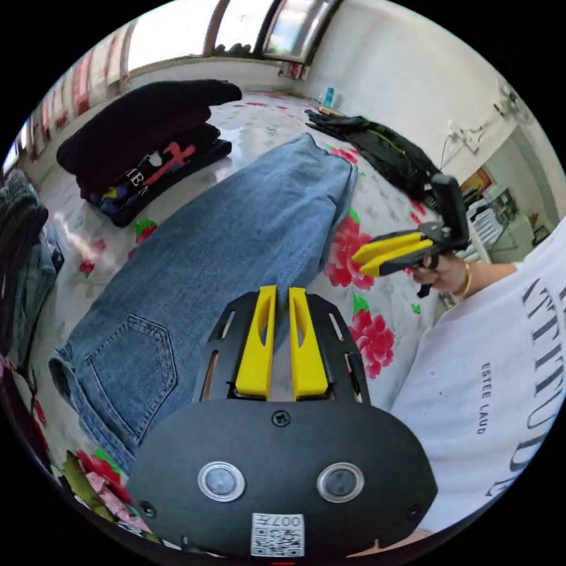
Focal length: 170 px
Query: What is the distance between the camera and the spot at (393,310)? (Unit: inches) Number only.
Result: 12.6
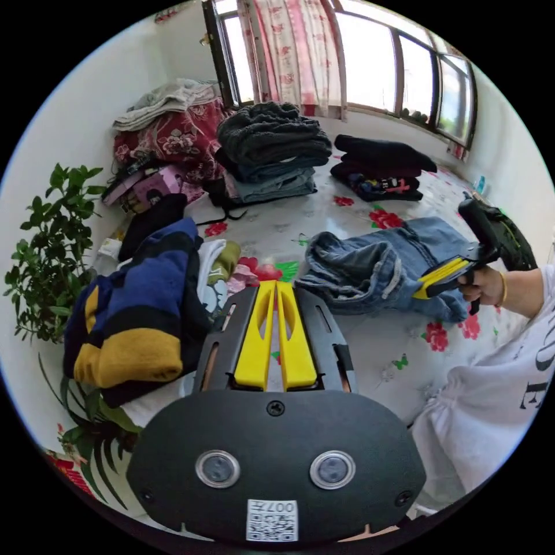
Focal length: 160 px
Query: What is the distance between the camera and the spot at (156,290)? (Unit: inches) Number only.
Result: 4.9
